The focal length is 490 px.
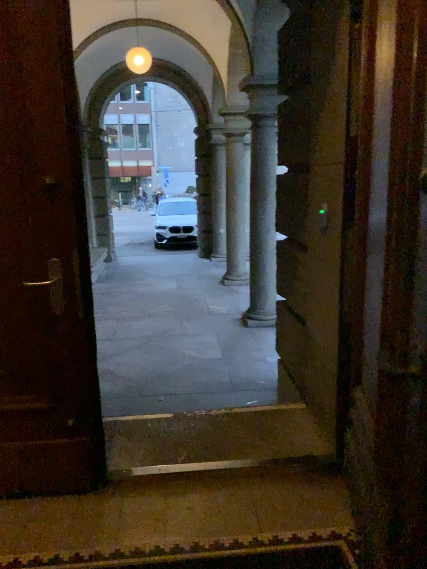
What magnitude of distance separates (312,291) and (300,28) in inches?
65.9

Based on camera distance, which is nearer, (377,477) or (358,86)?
(377,477)

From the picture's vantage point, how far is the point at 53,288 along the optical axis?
6.98 ft

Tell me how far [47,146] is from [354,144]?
4.22 feet

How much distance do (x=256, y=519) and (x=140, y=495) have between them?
0.55 metres

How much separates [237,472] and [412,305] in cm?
162

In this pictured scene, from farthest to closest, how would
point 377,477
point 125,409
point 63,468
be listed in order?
point 125,409 > point 63,468 > point 377,477

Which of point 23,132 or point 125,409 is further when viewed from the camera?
point 125,409

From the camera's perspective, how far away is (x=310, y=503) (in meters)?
2.21

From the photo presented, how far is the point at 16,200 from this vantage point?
6.69ft

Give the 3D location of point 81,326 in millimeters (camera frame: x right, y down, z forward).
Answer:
(-583, 184, 2179)

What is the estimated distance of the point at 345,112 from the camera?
2.23 meters

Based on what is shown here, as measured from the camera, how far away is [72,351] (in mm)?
2195

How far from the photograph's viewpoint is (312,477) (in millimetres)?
2394

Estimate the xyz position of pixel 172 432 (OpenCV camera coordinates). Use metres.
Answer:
(-0.23, 0.83, 2.76)

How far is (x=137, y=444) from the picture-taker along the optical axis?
8.59 ft

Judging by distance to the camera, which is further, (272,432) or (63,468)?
(272,432)

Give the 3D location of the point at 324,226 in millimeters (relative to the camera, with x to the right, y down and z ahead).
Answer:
(588, -312, 2623)

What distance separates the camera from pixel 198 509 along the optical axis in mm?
2189

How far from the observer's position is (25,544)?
1.99m

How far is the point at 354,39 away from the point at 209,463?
2.02 m

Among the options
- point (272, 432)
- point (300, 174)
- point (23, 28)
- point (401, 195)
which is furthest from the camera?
point (300, 174)

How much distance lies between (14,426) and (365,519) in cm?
154
